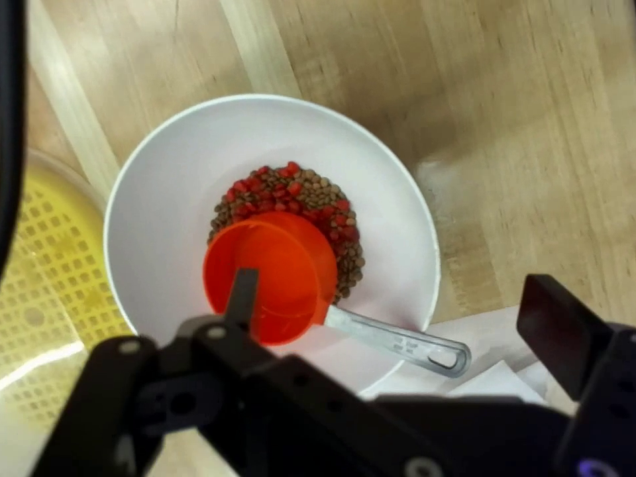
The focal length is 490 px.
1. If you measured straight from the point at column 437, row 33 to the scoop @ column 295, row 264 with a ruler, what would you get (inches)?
6.0 inches.
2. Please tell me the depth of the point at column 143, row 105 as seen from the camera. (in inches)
12.0 inches.
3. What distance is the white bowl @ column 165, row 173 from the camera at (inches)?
10.2 inches.
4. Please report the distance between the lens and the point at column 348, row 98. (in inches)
11.3 inches.
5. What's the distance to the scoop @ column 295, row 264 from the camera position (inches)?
11.3 inches.
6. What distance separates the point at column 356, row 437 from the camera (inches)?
3.0 inches.
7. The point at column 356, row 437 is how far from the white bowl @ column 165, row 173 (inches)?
8.4 inches.
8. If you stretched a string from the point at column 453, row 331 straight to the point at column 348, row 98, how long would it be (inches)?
6.6 inches.
